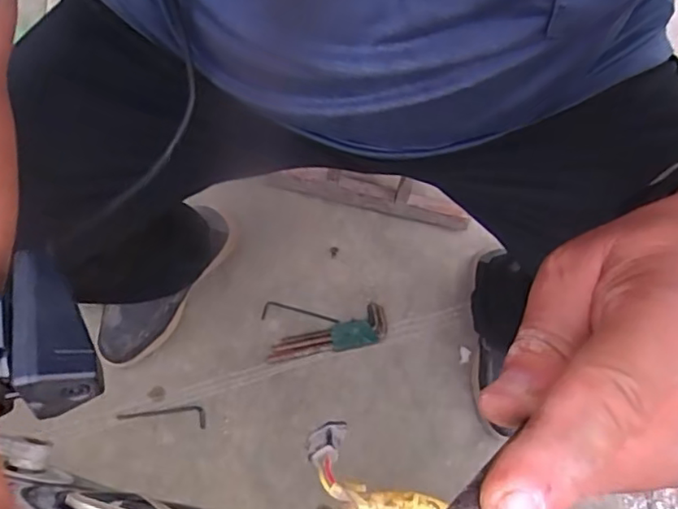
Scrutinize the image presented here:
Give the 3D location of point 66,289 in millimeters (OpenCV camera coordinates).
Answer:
(-117, 15, 243)

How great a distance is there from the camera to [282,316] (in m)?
0.843

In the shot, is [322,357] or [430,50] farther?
[322,357]

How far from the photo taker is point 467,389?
2.703 ft

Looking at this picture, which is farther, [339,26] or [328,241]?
[328,241]

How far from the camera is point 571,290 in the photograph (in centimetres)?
18.6

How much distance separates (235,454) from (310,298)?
0.251 meters

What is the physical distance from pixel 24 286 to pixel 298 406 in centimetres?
63.4

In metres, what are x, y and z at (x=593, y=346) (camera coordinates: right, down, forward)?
(0.068, 0.025, 0.152)

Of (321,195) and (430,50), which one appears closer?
(430,50)

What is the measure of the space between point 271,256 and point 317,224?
86mm

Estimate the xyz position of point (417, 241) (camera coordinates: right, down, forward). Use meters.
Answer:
(0.119, -0.020, 0.862)

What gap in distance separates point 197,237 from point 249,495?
1.232 ft

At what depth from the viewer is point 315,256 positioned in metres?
0.866

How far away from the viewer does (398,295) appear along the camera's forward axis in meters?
0.856

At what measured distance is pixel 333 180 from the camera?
0.856m

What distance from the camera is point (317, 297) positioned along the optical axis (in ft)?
2.796

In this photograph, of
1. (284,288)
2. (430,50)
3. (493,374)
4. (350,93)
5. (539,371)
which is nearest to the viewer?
(539,371)

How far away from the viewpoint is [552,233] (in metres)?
0.416

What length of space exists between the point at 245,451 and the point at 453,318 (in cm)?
36.1

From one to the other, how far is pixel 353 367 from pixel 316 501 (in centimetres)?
19.3

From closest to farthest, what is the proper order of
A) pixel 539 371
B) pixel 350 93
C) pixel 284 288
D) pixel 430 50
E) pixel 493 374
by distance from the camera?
pixel 539 371
pixel 430 50
pixel 350 93
pixel 493 374
pixel 284 288

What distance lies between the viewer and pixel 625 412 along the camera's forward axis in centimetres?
13.8
